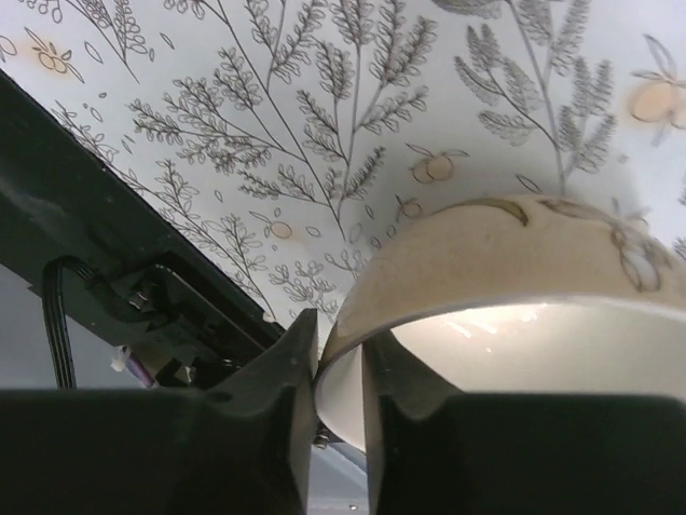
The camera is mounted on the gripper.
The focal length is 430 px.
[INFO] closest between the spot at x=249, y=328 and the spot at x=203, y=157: The spot at x=203, y=157.
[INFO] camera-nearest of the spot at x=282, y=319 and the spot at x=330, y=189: The spot at x=330, y=189.
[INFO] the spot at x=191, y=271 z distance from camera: 0.208m.
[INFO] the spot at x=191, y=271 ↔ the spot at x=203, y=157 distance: 0.072m.
